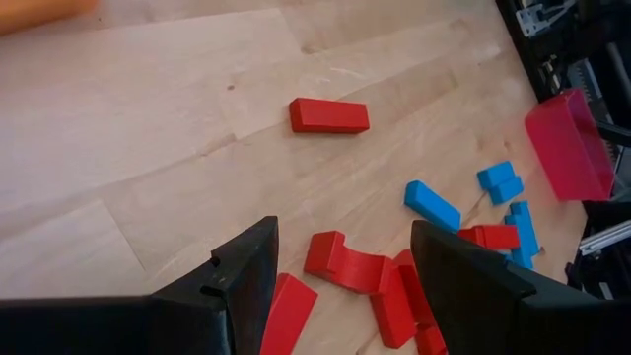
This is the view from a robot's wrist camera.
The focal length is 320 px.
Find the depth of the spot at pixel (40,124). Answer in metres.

0.169

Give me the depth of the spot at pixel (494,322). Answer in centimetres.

6.6

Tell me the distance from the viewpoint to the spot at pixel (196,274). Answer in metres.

0.067

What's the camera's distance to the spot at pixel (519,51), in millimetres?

634

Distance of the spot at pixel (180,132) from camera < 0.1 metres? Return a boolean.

false

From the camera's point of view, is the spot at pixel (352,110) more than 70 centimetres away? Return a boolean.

false

